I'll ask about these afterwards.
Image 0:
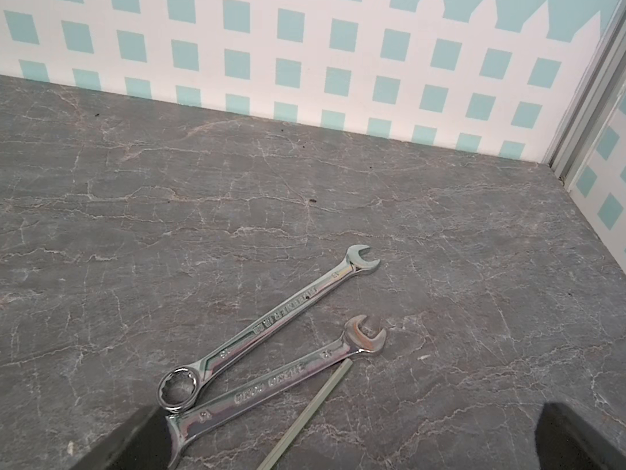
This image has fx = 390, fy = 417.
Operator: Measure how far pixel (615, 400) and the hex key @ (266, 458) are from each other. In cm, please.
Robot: approximately 21.1 centimeters
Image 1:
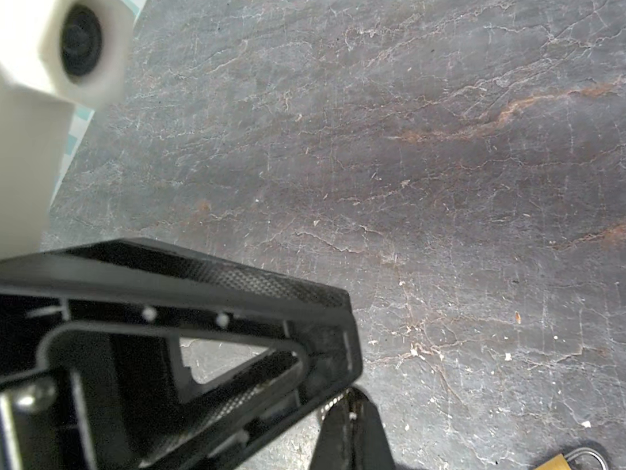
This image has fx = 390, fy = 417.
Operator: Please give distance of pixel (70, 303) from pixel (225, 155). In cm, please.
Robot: approximately 37.4 centimeters
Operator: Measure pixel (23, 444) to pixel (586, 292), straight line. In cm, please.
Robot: approximately 27.6 centimeters
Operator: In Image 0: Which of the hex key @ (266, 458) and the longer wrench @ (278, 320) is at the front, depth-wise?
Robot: the hex key
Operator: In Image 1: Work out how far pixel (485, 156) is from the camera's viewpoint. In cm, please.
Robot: approximately 28.8 centimeters
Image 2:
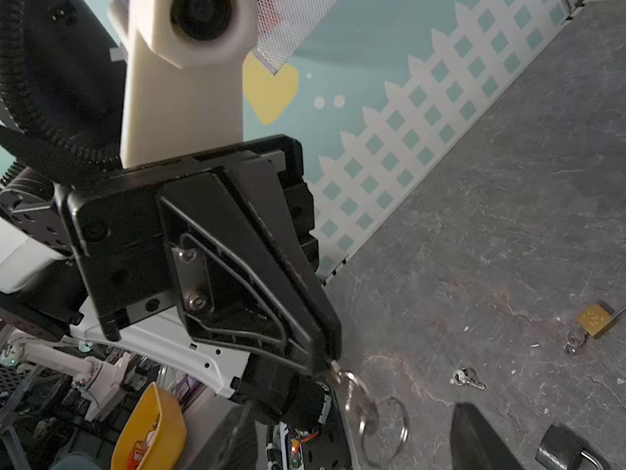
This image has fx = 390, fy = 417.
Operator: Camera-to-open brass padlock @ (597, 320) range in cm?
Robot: approximately 33.9 centimeters
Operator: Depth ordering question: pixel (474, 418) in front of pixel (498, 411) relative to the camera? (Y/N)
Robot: Y
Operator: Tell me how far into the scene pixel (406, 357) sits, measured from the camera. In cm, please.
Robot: approximately 51.2 centimeters
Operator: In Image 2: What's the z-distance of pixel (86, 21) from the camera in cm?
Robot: approximately 19.0 centimeters
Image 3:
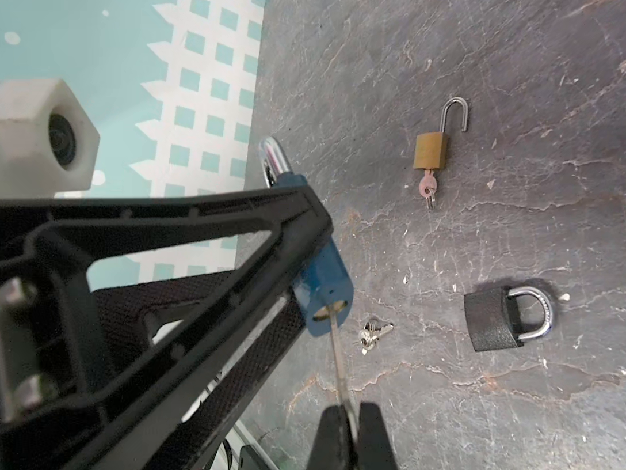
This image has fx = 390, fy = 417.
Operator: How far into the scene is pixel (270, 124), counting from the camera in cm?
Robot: approximately 55.9 centimeters
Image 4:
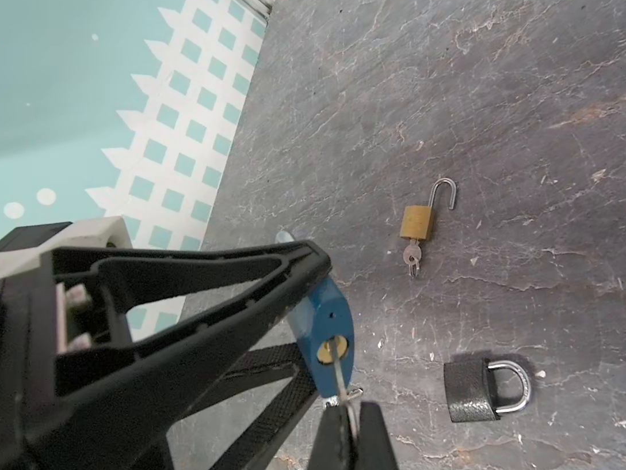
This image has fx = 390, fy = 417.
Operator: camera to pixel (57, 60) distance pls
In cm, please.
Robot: approximately 57.2 centimeters
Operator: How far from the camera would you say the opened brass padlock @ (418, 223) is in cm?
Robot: approximately 29.0 centimeters
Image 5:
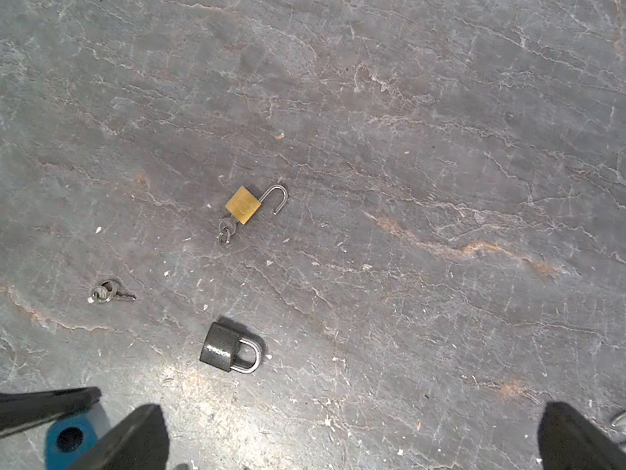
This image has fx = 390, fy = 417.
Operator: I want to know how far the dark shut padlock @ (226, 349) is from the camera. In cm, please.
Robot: approximately 34.5 centimeters
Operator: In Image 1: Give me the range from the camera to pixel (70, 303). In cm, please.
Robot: approximately 8.6 centimeters
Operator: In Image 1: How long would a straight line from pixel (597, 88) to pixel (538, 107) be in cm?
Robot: approximately 4.0 centimeters
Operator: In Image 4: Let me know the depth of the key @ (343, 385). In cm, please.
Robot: approximately 13.2 centimeters
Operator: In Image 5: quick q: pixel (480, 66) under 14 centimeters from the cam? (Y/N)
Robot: N
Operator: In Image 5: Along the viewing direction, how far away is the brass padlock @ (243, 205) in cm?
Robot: approximately 35.9 centimeters
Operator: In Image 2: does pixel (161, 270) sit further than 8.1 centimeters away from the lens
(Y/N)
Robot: Y
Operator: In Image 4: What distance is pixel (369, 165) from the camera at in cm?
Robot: approximately 36.9 centimeters
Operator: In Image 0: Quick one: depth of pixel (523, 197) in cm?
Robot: approximately 38.4 centimeters
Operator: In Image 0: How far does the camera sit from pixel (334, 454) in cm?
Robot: approximately 19.7 centimeters
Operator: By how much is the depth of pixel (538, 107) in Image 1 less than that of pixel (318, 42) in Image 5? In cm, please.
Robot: 9.9 centimeters
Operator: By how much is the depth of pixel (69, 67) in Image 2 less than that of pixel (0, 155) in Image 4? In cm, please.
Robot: 35.4 centimeters
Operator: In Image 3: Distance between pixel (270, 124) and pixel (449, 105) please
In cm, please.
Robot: approximately 34.2 centimeters
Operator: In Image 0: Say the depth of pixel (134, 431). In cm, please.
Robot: approximately 9.0 centimeters
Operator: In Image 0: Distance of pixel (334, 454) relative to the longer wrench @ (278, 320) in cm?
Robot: approximately 7.8 centimeters
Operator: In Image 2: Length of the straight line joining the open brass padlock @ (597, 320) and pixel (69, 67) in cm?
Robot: approximately 43.3 centimeters
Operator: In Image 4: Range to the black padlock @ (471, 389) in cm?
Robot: approximately 22.3 centimeters
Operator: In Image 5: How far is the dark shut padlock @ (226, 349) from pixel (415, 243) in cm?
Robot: approximately 18.4 centimeters
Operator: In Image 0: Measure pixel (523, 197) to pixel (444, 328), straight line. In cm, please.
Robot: approximately 20.7 centimeters
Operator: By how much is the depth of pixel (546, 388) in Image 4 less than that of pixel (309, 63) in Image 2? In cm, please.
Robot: 46.7 centimeters
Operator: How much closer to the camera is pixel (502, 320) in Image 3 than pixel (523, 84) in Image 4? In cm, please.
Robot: 5.5 centimeters
